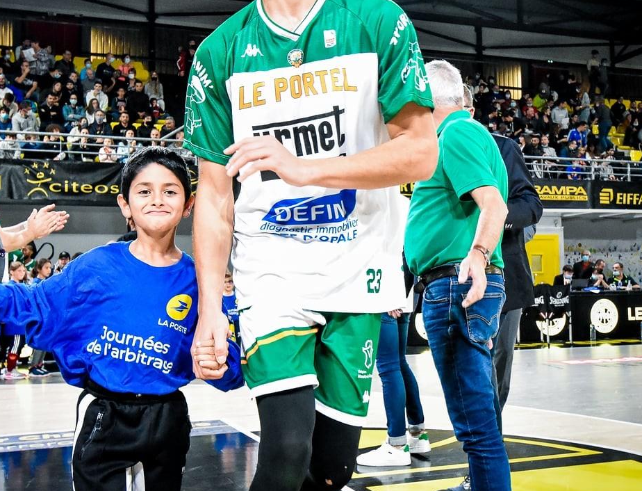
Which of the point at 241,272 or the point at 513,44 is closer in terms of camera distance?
the point at 241,272

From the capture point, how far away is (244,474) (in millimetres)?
3787

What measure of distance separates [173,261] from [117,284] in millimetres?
207

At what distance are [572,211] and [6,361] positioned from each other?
13.0 metres

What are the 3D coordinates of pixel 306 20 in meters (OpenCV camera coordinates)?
(-0.04, -0.64, 1.97)

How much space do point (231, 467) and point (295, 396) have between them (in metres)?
2.34

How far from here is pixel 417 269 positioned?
274 cm

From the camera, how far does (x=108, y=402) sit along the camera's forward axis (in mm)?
2060

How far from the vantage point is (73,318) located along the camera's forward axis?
2.08 meters

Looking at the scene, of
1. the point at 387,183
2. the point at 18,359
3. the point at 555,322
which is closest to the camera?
the point at 387,183

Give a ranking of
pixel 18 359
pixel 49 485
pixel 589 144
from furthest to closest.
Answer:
pixel 589 144
pixel 18 359
pixel 49 485

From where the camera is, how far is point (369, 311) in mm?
1949

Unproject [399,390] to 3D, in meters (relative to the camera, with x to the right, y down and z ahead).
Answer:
(0.45, 0.82, 4.00)

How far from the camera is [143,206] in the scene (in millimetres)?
2175

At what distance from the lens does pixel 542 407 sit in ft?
19.5

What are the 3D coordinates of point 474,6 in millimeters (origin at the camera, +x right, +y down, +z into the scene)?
(4681, -7320, 21403)

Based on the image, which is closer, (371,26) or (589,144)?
(371,26)

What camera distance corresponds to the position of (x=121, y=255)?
218 cm

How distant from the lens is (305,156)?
1.93 meters

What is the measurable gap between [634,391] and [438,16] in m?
16.2

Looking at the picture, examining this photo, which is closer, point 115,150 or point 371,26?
point 371,26

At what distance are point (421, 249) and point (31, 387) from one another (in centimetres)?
631

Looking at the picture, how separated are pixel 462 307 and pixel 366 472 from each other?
1.74 metres
